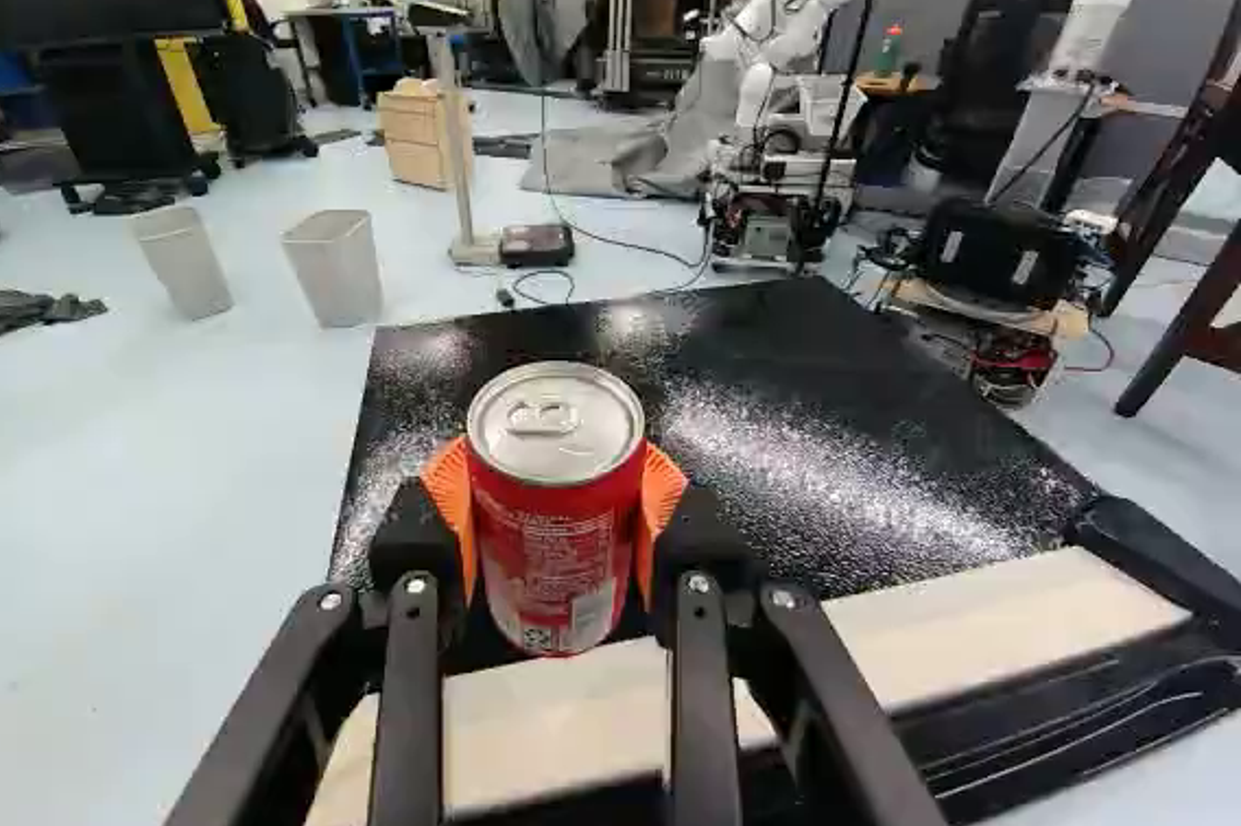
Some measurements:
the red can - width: 5.0 cm.
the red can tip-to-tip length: 11.2 cm.
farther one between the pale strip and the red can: The pale strip.
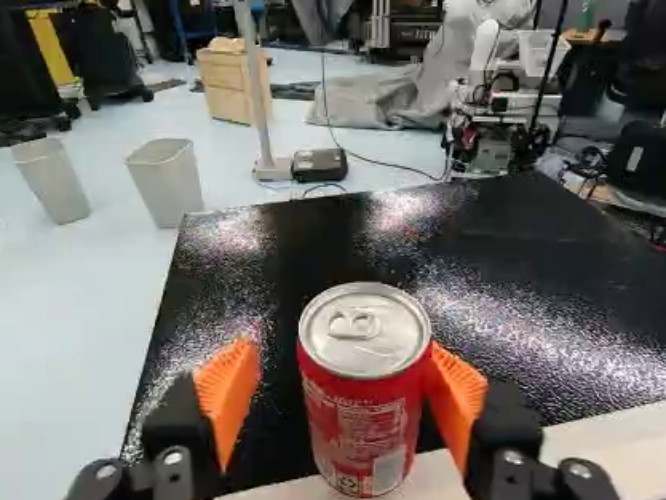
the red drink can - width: 5.2 cm.
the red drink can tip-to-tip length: 11.1 cm.
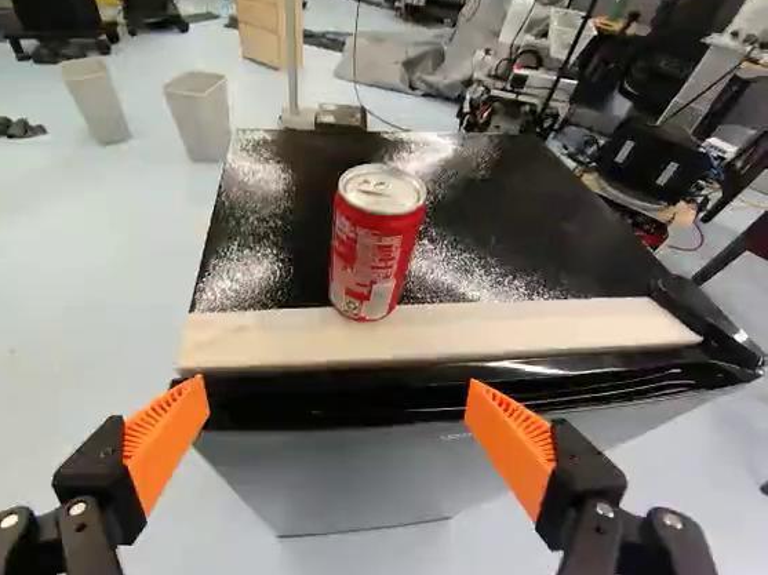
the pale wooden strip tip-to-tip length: 42.9 cm.
